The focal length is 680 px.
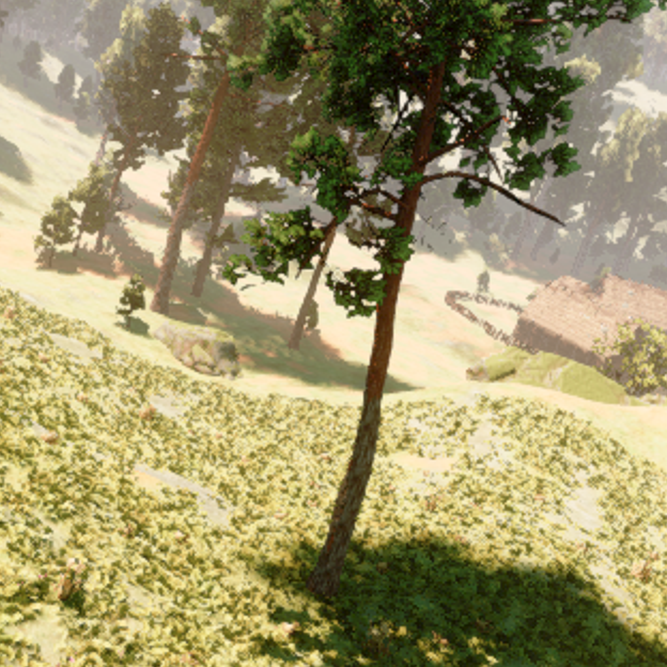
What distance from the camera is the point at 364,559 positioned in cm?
2194

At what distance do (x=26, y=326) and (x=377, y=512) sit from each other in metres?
16.1

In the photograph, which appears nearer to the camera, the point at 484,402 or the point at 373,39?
the point at 373,39

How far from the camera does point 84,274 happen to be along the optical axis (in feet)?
185

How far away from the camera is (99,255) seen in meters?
63.8

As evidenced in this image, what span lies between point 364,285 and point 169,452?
13.3 meters

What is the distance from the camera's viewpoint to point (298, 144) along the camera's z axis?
528 inches

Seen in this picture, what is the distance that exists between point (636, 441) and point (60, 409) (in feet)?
95.1

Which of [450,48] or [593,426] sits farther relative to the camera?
[593,426]

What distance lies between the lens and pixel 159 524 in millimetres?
18449

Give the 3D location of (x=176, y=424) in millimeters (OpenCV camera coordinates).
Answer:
(-6796, 3731, 29066)

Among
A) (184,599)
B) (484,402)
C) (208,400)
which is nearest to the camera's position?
(184,599)

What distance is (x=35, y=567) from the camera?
541 inches

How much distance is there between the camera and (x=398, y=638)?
59.4ft

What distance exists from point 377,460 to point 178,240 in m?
27.2

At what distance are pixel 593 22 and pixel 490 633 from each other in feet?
48.4

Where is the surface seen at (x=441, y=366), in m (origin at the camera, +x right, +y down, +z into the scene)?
(10.26, 2.83, 71.65)

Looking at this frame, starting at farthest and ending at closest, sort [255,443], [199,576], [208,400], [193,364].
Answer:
1. [193,364]
2. [208,400]
3. [255,443]
4. [199,576]

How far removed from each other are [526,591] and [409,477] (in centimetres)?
961

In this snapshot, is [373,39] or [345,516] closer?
[373,39]

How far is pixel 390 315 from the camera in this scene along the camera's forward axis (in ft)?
54.9

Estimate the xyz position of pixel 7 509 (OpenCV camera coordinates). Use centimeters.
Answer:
(-727, 386, 1489)

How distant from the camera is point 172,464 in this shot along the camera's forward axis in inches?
934
